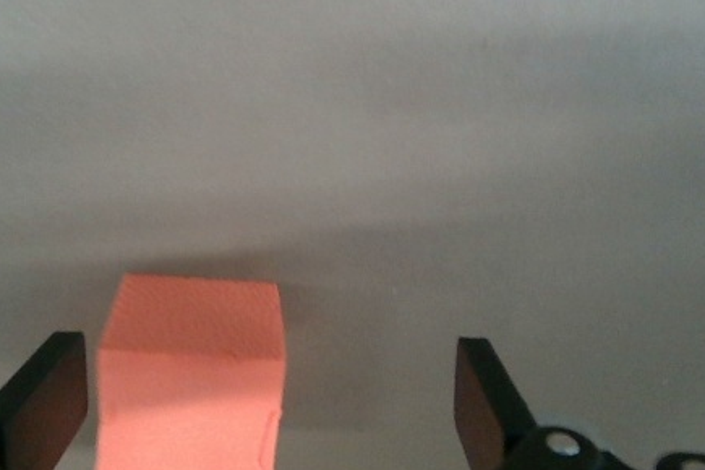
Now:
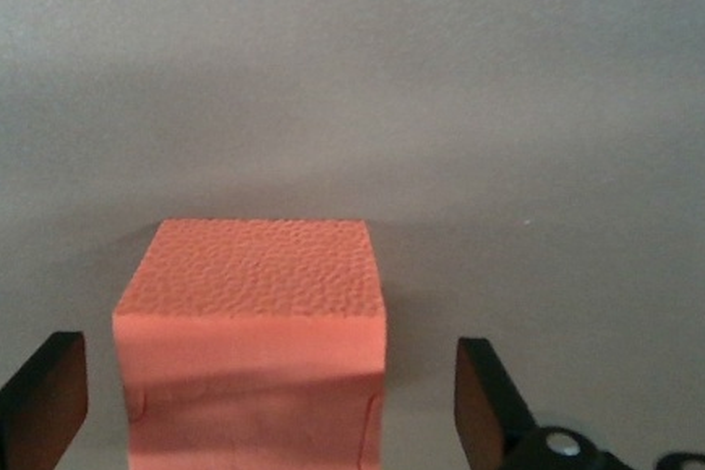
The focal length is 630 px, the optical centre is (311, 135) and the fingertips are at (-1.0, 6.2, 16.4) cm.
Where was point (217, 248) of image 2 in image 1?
[168, 298]
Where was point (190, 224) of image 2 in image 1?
[145, 279]
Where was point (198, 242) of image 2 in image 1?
[153, 292]
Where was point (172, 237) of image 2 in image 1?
[133, 289]
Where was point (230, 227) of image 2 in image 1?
[176, 282]
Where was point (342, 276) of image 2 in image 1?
[256, 327]
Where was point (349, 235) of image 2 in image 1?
[264, 294]
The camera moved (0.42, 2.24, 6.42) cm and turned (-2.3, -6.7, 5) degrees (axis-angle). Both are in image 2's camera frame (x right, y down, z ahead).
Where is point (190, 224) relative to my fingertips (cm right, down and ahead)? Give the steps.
Same point in image 1: (145, 279)
Lens distortion: small
With the camera's turn undone = (145, 279) rotated by (2.3, 6.7, -5) degrees = (234, 260)
Disparity in x = 234 - 190 = 44 px
Pixels from centre = 234 - 311 = -77 px
Depth = (focal length × move right - pixels from centre × move ahead) / disparity = (630 × 0.42 - (-77) × 6.42) / 44 = (264.6 - (-494.34)) / 44 = 758.94 / 44 = 17.2 cm
Right of the camera = (x - centre x) × depth / focal length = (190 - 311) × 17.2 / 630 = -3.3 cm
Down from the camera = (y - centre y) × depth / focal length = (224 - 135) × 17.2 / 630 = 2.4 cm
Offset = (right, down, depth) - fingertips = (-3.3, 2.4, 17.2) - (-1.0, 6.2, 16.4) = (-2.3, -3.8, 0.8) cm
Between the fingers? no
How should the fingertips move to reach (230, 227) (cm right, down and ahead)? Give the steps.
Same point in image 1: (176, 282)
Lens distortion: small
With the camera's turn undone = (176, 282) rotated by (2.3, 6.7, -5) degrees = (264, 261)
Disparity in x = 264 - 230 = 34 px
Pixels from centre = 264 - 311 = -47 px
Depth = (focal length × move right - pixels from centre × move ahead) / disparity = (630 × 0.42 - (-47) × 6.42) / 34 = (264.6 - (-301.74)) / 34 = 566.34 / 34 = 16.7 cm
Right of the camera = (x - centre x) × depth / focal length = (230 - 311) × 16.7 / 630 = -2.1 cm
Down from the camera = (y - centre y) × depth / focal length = (227 - 135) × 16.7 / 630 = 2.4 cm
Offset = (right, down, depth) - fingertips = (-2.1, 2.4, 16.7) - (-1.0, 6.2, 16.4) = (-1.1, -3.8, 0.3) cm
Between the fingers? no
